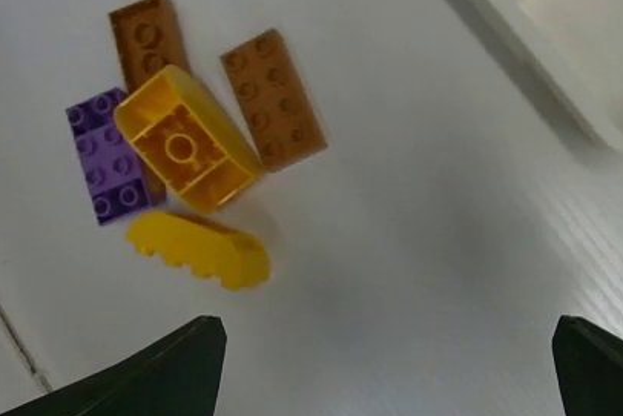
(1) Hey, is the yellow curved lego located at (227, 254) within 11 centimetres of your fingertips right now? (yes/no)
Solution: No
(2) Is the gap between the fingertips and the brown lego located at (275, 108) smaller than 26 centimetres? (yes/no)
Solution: Yes
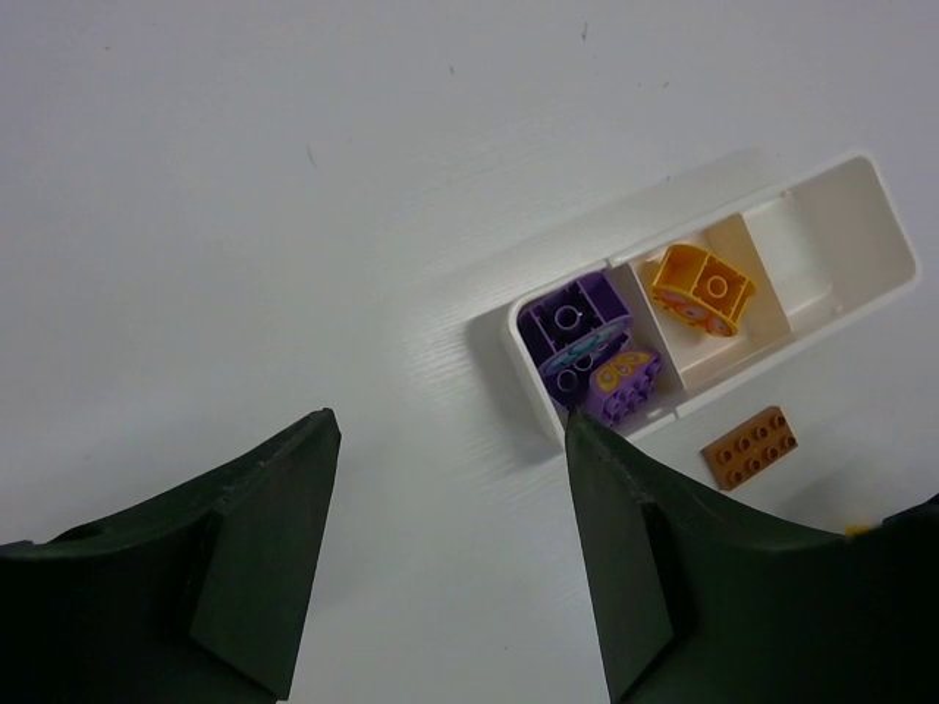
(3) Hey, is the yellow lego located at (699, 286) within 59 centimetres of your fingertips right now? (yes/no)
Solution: Yes
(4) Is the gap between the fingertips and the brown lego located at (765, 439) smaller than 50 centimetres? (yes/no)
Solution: Yes
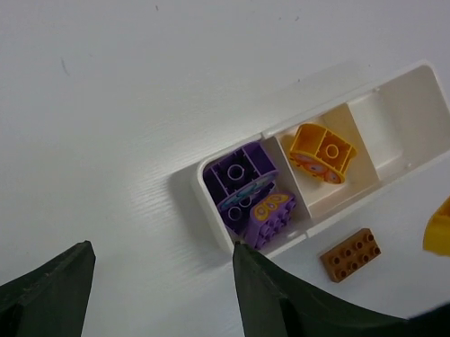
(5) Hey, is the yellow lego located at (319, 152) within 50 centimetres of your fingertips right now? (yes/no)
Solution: Yes
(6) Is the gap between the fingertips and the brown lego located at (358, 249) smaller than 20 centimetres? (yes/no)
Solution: No
